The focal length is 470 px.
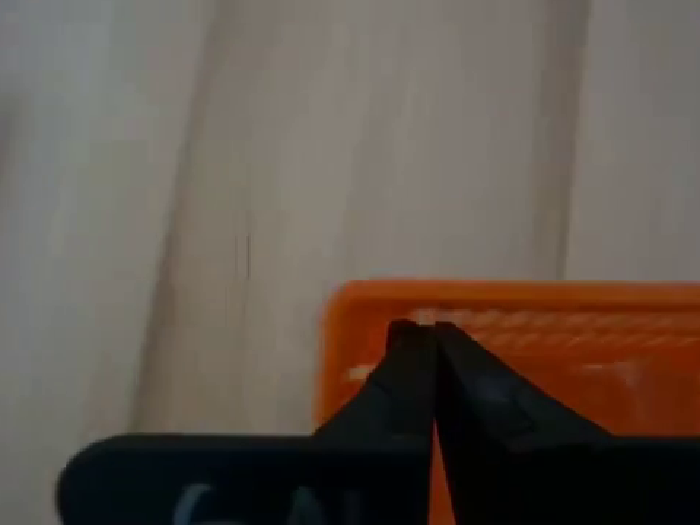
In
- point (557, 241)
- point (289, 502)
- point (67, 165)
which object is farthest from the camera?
point (67, 165)

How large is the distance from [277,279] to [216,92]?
0.253 ft

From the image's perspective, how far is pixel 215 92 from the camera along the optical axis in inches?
7.38

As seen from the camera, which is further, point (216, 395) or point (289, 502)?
point (216, 395)

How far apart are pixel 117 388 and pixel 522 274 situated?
0.15 metres

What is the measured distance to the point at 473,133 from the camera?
0.17 meters

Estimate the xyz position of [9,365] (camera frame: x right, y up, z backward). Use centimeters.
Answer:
(-12.4, -3.8, -18.4)

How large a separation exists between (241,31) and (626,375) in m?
0.19

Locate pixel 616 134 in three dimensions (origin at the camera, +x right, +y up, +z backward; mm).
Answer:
(95, 46, -160)

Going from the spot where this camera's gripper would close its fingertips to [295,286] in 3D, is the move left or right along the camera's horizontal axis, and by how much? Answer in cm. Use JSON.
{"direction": "left", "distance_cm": 4.0}

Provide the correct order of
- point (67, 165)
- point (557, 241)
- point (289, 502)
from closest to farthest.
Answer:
point (289, 502)
point (557, 241)
point (67, 165)

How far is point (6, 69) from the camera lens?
0.20 metres

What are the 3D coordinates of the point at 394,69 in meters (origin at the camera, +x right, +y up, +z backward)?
(0.017, 0.073, -0.177)

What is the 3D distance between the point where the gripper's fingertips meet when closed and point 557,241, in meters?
0.08

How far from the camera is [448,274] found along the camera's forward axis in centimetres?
16.3

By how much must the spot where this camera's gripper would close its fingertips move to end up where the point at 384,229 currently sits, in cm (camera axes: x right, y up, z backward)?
(-0.8, 3.2, -6.1)

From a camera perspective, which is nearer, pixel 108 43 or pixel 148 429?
pixel 148 429

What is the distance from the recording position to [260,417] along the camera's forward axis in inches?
6.55

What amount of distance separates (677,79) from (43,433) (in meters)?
0.26

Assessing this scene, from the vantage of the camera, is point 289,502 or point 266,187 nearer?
point 289,502

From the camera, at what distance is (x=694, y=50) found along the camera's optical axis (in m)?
0.16

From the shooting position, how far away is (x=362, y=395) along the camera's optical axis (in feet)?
0.23

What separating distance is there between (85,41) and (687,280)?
0.25 metres

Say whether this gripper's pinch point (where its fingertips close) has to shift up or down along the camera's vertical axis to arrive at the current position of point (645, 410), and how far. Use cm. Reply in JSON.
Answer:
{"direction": "down", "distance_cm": 2.8}

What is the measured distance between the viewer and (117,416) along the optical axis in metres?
0.17

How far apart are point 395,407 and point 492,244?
0.357 ft

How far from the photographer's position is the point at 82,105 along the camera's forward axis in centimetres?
19.6
